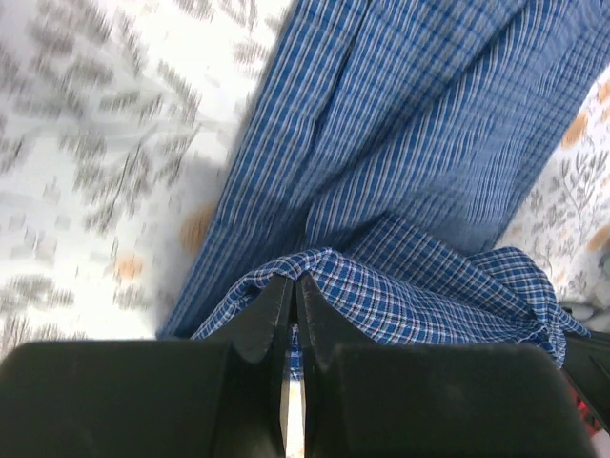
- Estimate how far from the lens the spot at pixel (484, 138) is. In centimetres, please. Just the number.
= 25.3
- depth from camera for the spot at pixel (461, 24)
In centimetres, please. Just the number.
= 21.5
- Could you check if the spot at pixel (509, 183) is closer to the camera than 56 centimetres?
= Yep
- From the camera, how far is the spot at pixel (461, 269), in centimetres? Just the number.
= 24.7
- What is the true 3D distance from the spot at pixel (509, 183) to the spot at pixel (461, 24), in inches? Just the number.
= 5.4
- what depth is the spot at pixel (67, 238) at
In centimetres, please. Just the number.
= 18.6
